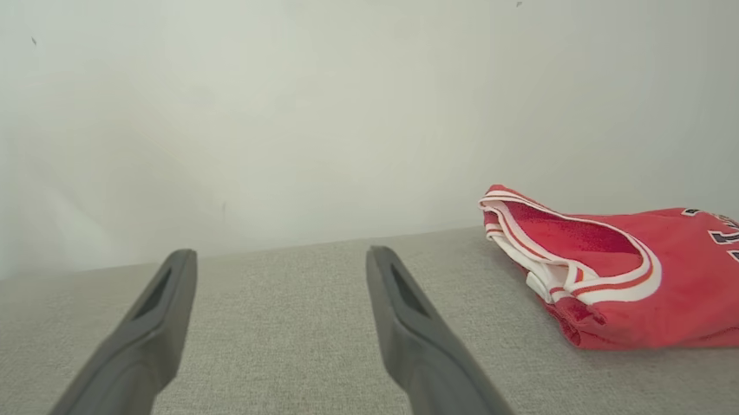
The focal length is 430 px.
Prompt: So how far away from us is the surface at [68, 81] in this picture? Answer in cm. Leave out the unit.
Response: 49.4

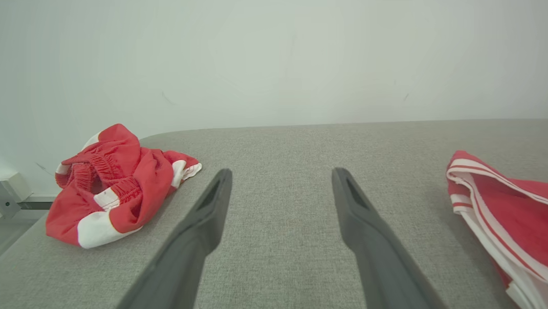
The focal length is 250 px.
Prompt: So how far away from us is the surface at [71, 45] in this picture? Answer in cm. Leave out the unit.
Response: 59.8

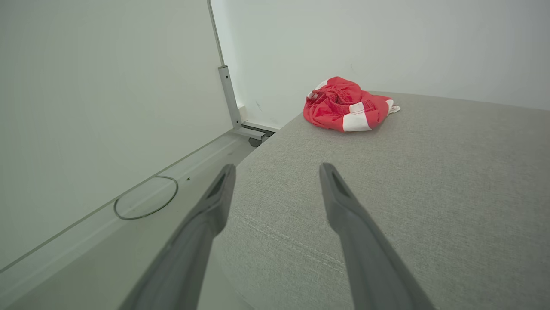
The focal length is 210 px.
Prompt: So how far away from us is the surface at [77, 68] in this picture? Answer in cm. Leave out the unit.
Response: 54.8

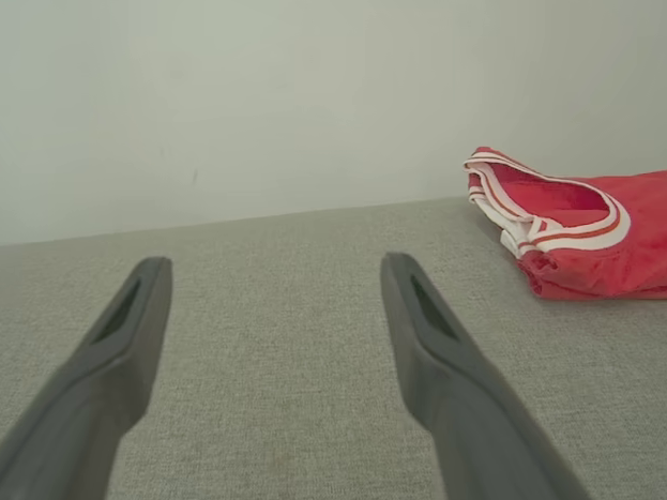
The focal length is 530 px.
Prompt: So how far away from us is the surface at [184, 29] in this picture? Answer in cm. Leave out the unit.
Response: 57.4

